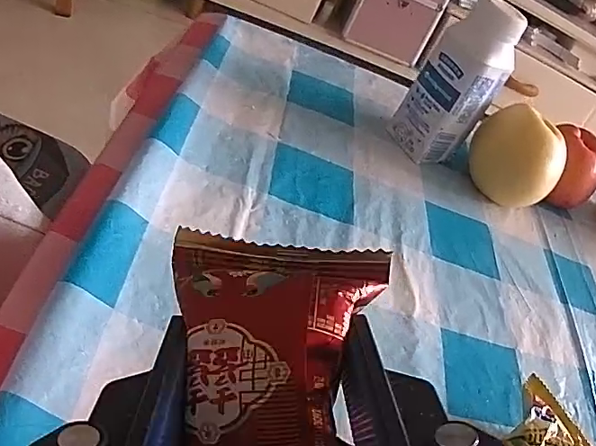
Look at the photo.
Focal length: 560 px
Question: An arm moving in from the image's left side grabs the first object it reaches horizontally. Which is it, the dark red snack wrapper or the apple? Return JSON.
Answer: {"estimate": "the dark red snack wrapper"}

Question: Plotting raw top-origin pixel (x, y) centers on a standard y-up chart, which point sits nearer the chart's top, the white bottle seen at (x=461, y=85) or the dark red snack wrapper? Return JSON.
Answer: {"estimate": "the dark red snack wrapper"}

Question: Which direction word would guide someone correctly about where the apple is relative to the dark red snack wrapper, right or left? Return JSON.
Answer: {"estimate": "right"}

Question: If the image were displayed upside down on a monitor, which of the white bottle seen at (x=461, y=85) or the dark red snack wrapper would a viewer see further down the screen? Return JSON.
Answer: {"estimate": "the white bottle"}

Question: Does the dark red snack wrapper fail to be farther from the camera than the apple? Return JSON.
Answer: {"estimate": "yes"}

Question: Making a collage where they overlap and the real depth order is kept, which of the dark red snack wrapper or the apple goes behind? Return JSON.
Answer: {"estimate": "the apple"}

